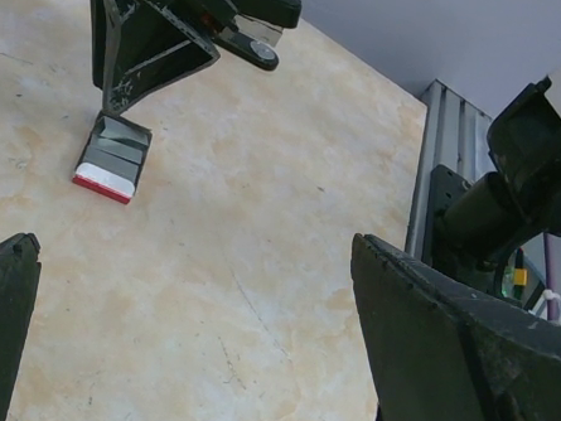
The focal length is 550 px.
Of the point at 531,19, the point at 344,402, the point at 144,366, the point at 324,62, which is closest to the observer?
the point at 144,366

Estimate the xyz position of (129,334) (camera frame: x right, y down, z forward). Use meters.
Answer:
(-0.081, 0.067, 0.287)

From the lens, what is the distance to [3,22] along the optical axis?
1.239ft

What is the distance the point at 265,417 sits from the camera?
306mm

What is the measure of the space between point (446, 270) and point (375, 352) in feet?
1.178

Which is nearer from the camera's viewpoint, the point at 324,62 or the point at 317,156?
the point at 317,156

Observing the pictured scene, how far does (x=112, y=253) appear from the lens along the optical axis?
1.025 feet

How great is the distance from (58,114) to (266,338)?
0.203 metres

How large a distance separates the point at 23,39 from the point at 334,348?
12.34 inches

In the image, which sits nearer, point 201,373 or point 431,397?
point 431,397

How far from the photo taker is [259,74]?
1.746 feet

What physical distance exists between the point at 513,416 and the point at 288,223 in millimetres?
337

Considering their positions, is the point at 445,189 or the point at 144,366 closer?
the point at 144,366

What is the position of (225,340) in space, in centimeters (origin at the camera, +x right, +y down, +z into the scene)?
(-3.3, 7.6, 32.1)

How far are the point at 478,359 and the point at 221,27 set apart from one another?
0.241 m

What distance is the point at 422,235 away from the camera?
49.8 centimetres

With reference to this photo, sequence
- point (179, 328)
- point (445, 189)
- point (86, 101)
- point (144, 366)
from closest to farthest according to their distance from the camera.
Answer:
1. point (144, 366)
2. point (179, 328)
3. point (86, 101)
4. point (445, 189)

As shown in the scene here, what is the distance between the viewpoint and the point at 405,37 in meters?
0.742

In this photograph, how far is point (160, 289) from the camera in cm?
31.7

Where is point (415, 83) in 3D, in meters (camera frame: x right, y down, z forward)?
(0.182, -0.175, 0.777)

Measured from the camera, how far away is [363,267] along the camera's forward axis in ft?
0.469

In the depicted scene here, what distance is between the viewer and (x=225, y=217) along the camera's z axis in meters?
0.383

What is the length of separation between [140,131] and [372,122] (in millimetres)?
297
